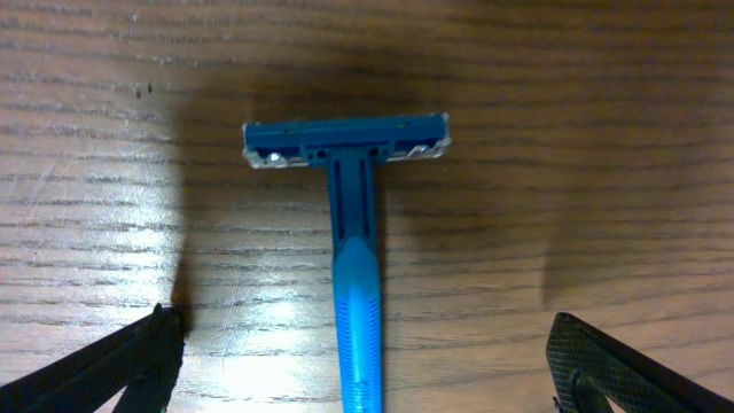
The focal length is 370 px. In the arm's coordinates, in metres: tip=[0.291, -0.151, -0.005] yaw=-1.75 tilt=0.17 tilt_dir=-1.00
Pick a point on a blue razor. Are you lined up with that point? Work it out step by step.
Blue razor: at (348, 145)
Where the gripper would land: (362, 341)
Offset right in the picture ~ -0.004 m
Offset up in the picture ~ 0.050 m
Picture right, in the arm's axes = (cos(yaw), sin(yaw)) = (cos(-1.75), sin(-1.75)) = (-0.178, -0.984)
Picture up, in the arm's axes = (-sin(yaw), cos(yaw)) = (0.984, -0.178)
Move = offset right * picture right + offset up * picture up = -0.004 * (-0.178, -0.984) + 0.050 * (0.984, -0.178) = (0.050, -0.005) m
Target = tip + move = (0.291, -0.151) + (0.050, -0.005) = (0.341, -0.156) m
Length of the move = sqrt(0.050**2 + (-0.005)**2) = 0.050 m
Lined up (within 0.02 m)? 0.050 >= 0.02, so no
